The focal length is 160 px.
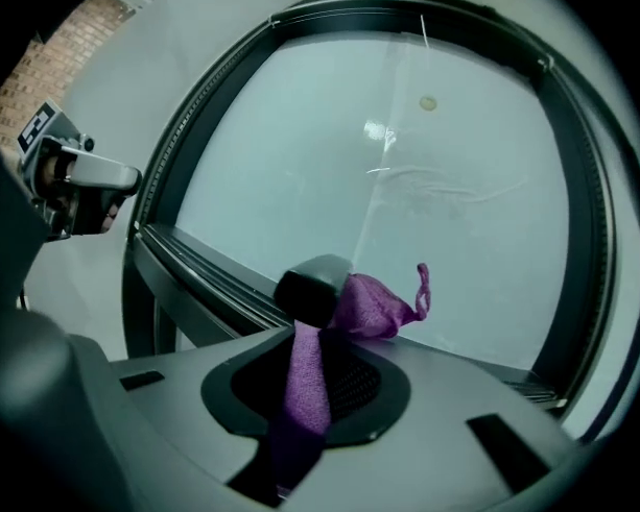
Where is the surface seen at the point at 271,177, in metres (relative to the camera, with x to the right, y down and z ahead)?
(-0.077, -0.126, 0.231)

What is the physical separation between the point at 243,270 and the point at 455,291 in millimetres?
288

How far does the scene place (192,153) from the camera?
266mm

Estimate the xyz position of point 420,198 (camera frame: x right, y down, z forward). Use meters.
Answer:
(0.127, -0.072, 0.173)

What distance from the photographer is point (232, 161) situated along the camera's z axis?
260mm

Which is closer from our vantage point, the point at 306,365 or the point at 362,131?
the point at 306,365

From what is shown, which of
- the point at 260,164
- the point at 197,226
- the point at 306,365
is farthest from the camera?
the point at 197,226

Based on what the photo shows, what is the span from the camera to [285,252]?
0.719ft

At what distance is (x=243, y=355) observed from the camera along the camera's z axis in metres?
0.06

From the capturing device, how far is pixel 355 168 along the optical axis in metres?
0.20

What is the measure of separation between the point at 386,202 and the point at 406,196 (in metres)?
0.03

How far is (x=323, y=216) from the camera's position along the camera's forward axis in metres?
0.21

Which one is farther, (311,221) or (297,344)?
(311,221)

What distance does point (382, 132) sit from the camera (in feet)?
0.61

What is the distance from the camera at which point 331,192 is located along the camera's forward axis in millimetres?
204

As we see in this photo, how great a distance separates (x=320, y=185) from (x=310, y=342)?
19.3 centimetres

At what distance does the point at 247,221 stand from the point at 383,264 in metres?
0.21

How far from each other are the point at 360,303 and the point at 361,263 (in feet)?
0.31

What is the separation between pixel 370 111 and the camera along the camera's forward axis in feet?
0.62

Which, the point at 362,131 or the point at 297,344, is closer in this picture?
the point at 297,344

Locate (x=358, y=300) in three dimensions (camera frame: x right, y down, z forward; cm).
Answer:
(2.6, 3.1, 10.4)

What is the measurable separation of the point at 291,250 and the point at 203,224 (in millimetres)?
213

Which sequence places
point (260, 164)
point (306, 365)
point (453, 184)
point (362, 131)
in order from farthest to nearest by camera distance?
point (260, 164) > point (362, 131) > point (453, 184) > point (306, 365)
